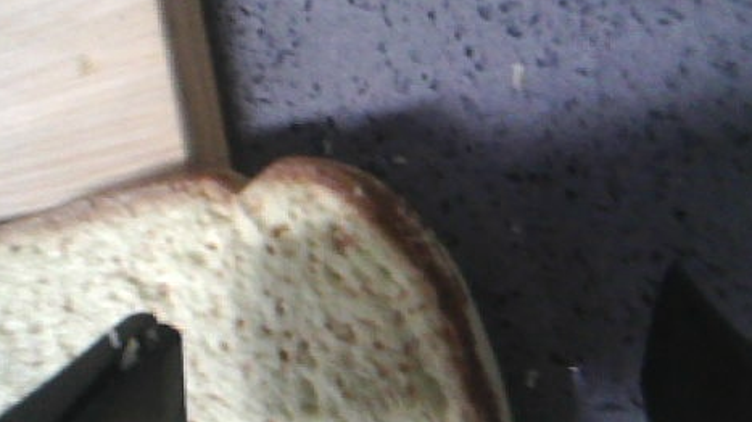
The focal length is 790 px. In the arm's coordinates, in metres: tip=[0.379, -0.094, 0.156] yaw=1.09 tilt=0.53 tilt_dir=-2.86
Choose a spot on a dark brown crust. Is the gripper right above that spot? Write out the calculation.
Dark brown crust: at (461, 324)
Spot straight below the gripper: (458, 334)
Error right in the picture ≈ 0.000 m
Error up in the picture ≈ 0.001 m
Picture right, in the arm's axes = (cos(yaw), sin(yaw)) = (cos(1.09), sin(1.09)) = (0.462, 0.887)
Picture up, in the arm's axes = (-sin(yaw), cos(yaw)) = (-0.887, 0.462)
Move = error right · picture right + error up · picture up = 0.000 · (0.462, 0.887) + 0.001 · (-0.887, 0.462) = (-0.001, 0.000) m
Target = tip + move = (0.379, -0.094) + (-0.001, 0.000) = (0.378, -0.094) m
Length of the move = √((-0.001)² + 0.000²) = 0.001 m
Lined up (within 0.02 m)? 0.001 < 0.02, so yes
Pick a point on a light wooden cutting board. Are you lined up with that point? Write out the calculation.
Light wooden cutting board: at (21, 53)
Spot straight below the gripper: (458, 334)
Error right in the picture ≈ -0.108 m
Error up in the picture ≈ 0.058 m
Picture right, in the arm's axes = (cos(yaw), sin(yaw)) = (cos(1.09), sin(1.09)) = (0.462, 0.887)
Picture up, in the arm's axes = (-sin(yaw), cos(yaw)) = (-0.887, 0.462)
Move = error right · picture right + error up · picture up = -0.108 · (0.462, 0.887) + 0.058 · (-0.887, 0.462) = (-0.101, -0.069) m
Target = tip + move = (0.379, -0.094) + (-0.101, -0.069) = (0.278, -0.163) m
Length of the move = √((-0.101)² + (-0.069)²) = 0.122 m
Lined up (within 0.02 m)? 0.122 ≥ 0.02, so no
